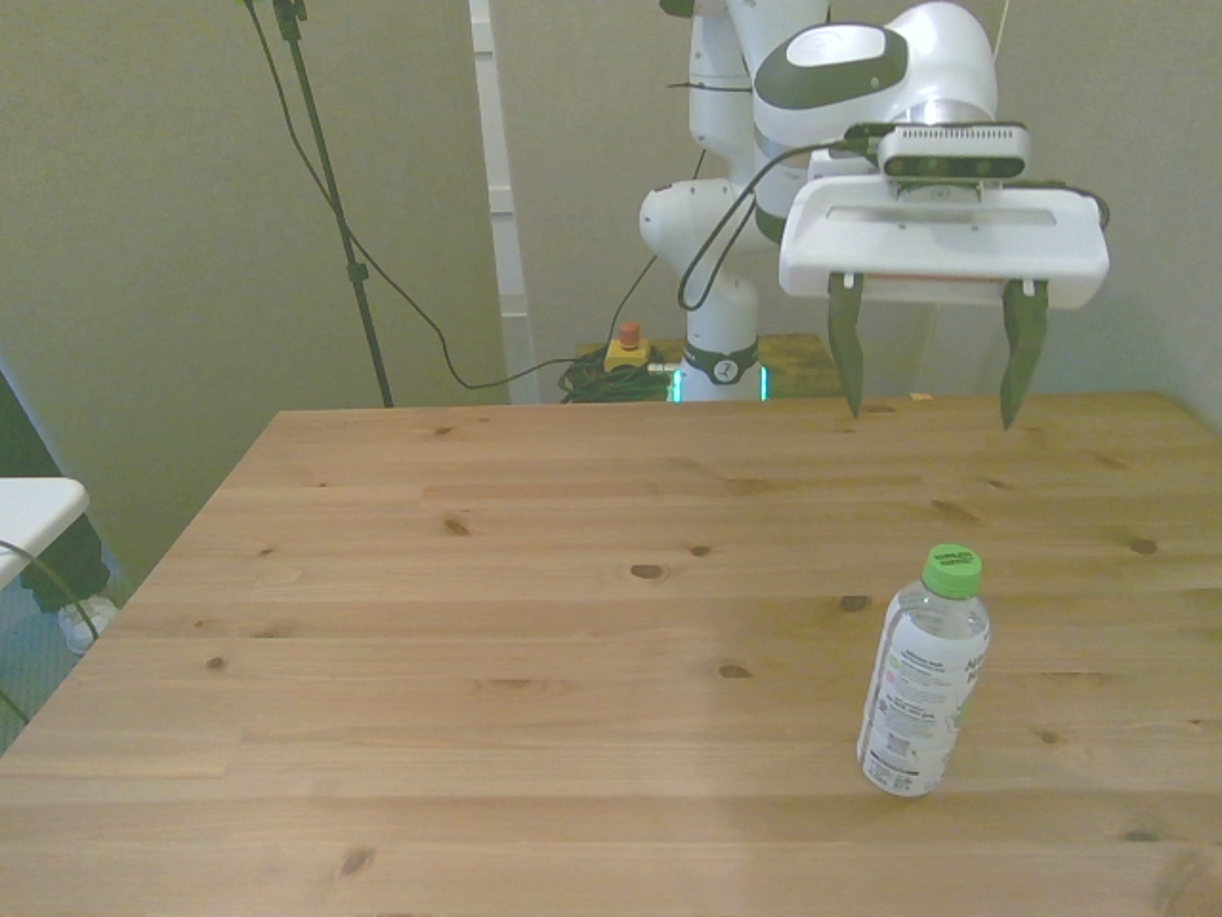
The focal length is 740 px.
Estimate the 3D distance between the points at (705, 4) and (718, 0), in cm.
1.6
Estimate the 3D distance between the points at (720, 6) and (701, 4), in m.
0.022
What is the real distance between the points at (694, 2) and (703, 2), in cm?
1.1
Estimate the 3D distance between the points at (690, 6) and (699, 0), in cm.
1.3
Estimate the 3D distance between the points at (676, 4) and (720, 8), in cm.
5.1
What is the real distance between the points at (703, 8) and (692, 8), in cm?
1.3
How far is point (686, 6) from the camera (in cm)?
85.0
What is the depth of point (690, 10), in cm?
85.8
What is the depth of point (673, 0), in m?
0.844
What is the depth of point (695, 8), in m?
0.856
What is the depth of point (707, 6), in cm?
85.1
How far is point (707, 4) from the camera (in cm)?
84.8
